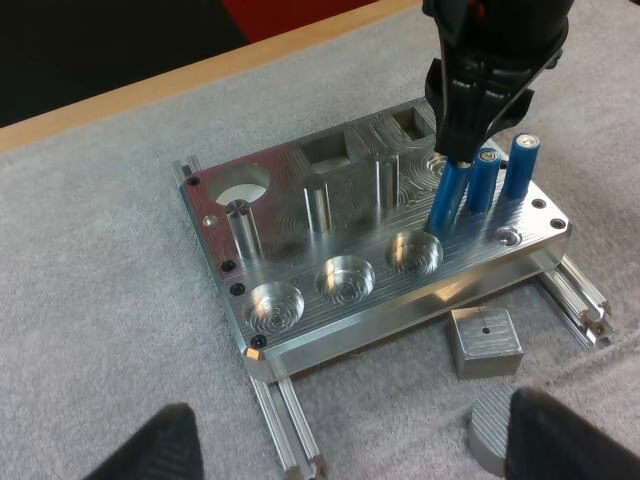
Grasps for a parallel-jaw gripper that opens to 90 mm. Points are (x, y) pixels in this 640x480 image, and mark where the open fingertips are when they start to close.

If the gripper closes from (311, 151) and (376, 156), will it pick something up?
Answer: No

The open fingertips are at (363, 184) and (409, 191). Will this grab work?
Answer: Yes

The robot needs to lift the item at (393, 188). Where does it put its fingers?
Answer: [[351, 185], [421, 191]]

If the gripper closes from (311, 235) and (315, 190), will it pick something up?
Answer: Yes

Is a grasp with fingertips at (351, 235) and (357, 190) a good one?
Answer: No

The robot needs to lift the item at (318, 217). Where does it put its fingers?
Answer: [[292, 216], [345, 209]]

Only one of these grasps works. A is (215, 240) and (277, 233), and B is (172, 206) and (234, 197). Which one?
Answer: A

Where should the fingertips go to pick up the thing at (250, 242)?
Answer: [[219, 245], [273, 230]]

